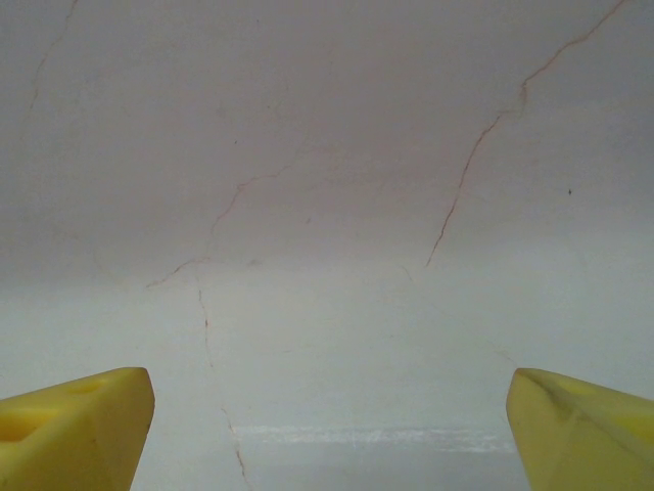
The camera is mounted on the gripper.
- the point at (335, 36) distance from lens: 0.193 m
- the point at (611, 123) distance from lens: 0.158 m
- the point at (194, 464) distance from lens: 0.222 m
- the point at (428, 340) distance from lens: 0.181 m
- the point at (524, 24) distance from lens: 0.167 m
- the point at (102, 391) distance from lens: 0.078 m
